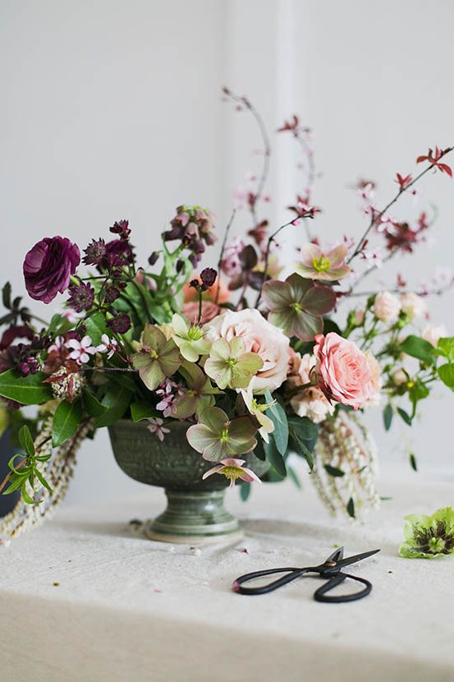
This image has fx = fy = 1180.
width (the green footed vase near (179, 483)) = 0.20 m
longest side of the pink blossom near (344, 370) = 0.09 m
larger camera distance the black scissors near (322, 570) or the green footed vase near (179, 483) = the green footed vase
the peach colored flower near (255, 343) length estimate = 0.09 m
